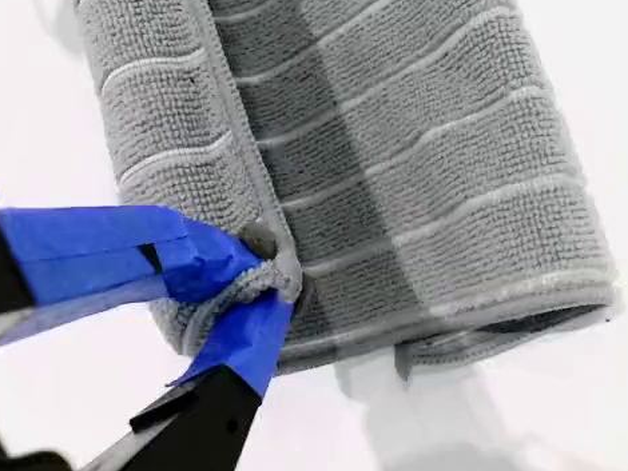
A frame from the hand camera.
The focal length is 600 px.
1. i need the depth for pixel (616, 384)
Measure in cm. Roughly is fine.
18 centimetres.
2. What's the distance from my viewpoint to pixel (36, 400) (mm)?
298 millimetres.
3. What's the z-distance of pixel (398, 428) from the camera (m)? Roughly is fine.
0.23 metres.
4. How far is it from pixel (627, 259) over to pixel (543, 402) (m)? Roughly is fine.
0.05 metres.
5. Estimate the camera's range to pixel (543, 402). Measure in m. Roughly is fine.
0.20 metres.
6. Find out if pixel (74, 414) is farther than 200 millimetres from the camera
Yes.
